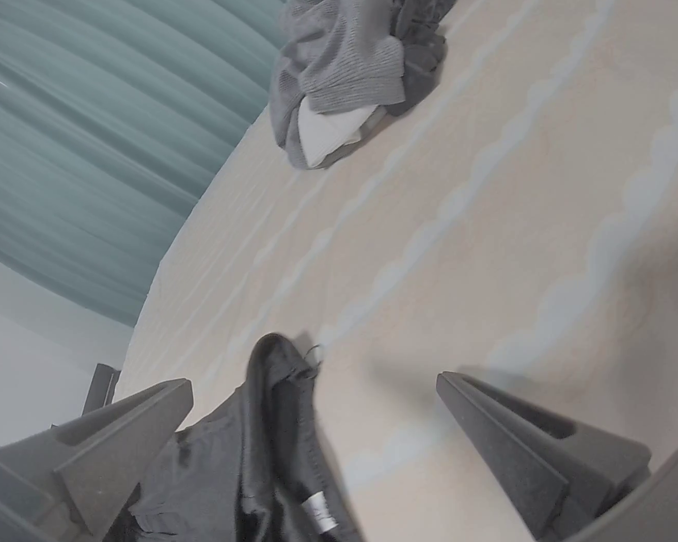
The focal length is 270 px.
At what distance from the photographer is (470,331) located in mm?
106

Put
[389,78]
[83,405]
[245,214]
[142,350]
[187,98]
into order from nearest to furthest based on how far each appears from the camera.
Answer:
[389,78] → [245,214] → [142,350] → [187,98] → [83,405]

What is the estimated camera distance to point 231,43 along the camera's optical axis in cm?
95.5

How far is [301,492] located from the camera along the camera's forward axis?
0.113m

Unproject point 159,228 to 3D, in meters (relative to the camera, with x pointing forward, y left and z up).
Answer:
(1.538, 1.198, 0.267)

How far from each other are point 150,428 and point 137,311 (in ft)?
8.504

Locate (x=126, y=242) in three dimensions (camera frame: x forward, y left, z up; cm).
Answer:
(153.5, 149.0, 17.5)

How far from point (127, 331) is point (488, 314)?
284.1 centimetres

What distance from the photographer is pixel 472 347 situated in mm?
103

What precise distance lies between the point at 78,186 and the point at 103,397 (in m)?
1.678

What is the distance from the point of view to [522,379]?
0.084 metres

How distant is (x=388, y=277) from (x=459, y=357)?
6.1 centimetres

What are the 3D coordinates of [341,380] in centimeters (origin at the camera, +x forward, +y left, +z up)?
(14.3, -0.2, -6.0)

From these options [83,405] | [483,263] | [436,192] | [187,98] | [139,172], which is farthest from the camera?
[83,405]

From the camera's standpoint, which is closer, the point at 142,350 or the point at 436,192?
the point at 436,192

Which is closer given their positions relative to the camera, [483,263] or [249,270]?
[483,263]

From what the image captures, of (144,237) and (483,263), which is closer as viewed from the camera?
(483,263)

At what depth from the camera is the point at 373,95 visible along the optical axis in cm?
18.0

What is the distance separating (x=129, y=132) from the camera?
3.551ft

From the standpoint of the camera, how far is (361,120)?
20.3 cm

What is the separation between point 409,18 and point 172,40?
1388 mm

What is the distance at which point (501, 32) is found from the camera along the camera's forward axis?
0.150 metres

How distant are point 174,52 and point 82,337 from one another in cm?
231.2
